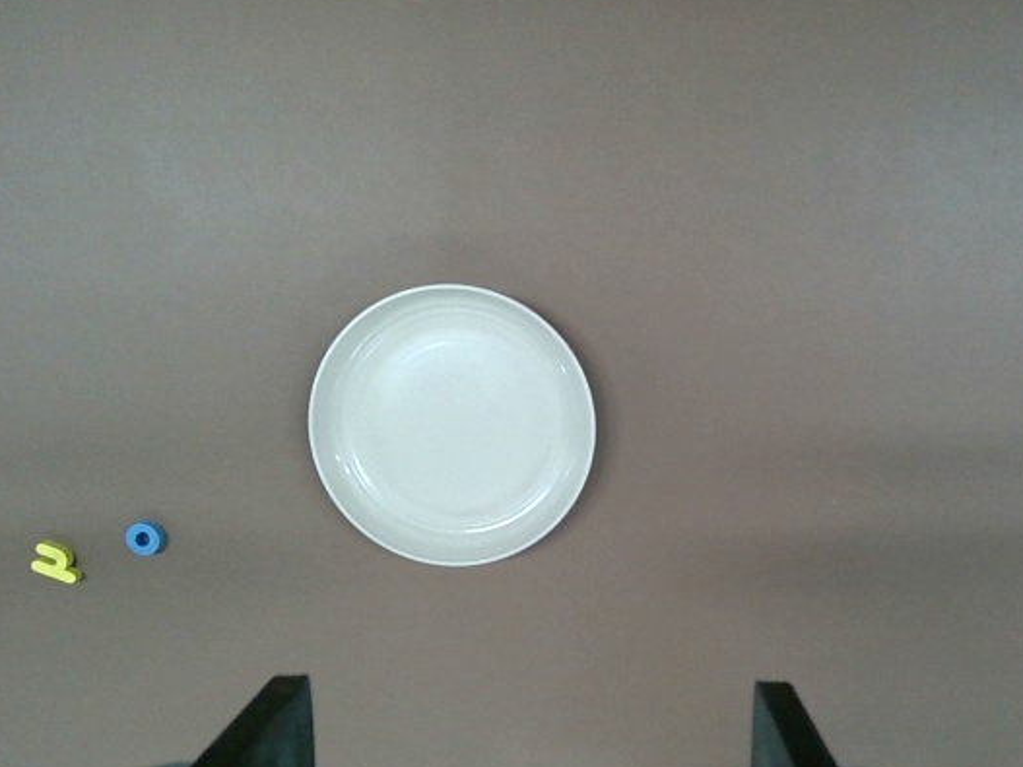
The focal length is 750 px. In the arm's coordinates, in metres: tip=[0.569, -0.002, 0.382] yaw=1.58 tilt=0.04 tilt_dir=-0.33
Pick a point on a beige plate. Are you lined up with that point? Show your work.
Beige plate: at (453, 424)
Where the gripper would land: (575, 428)
Gap right in the image ≈ -0.089 m
Gap up in the image ≈ 0.003 m
Image right, in the arm's axes = (cos(yaw), sin(yaw)) = (cos(1.58), sin(1.58)) = (-0.009, 1.000)
Image up, in the arm's axes = (-sin(yaw), cos(yaw)) = (-1.000, -0.009)
Move = gap right × image right + gap up × image up = -0.089 × (-0.009, 1.000) + 0.003 × (-1.000, -0.009) = (-0.002, -0.089) m
Goal = tip + move = (0.569, -0.002) + (-0.002, -0.089) = (0.567, -0.091) m
Length of the move = √((-0.002)² + (-0.089)²) = 0.089 m
Lined up (within 0.02 m)? 0.089 ≥ 0.02, so no
